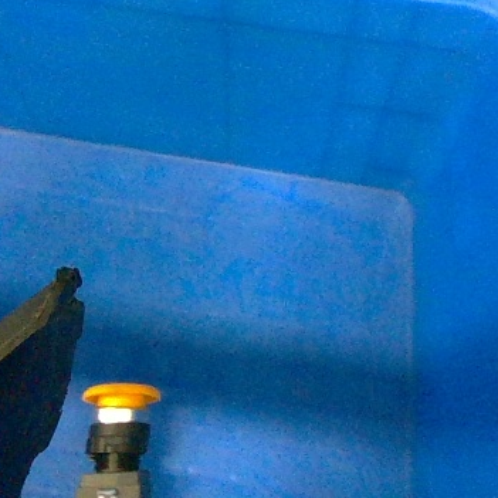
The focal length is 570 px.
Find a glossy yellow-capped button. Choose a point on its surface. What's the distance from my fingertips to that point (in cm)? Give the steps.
Where the fingertips would meet: pixel (315, 296), depth ~ 10.1 cm
Glossy yellow-capped button: pixel (115, 395), depth ~ 27.9 cm
Ahead = object depth - fingertip depth = 27.9 - 10.1 = 17.8 cm
Right of the fingertips ~ -8.2 cm
Down from the fingertips ~ 8.9 cm
Straight-line distance = sqrt(ahead**2 + right**2 + down**2) = sqrt(17.8**2 + (-8.2)**2 + 8.9**2) = 21.5 cm
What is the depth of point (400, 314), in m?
0.345
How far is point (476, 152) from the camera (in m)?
0.273
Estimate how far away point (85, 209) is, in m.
0.379
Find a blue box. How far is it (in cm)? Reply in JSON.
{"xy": [295, 170], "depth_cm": 39.5}
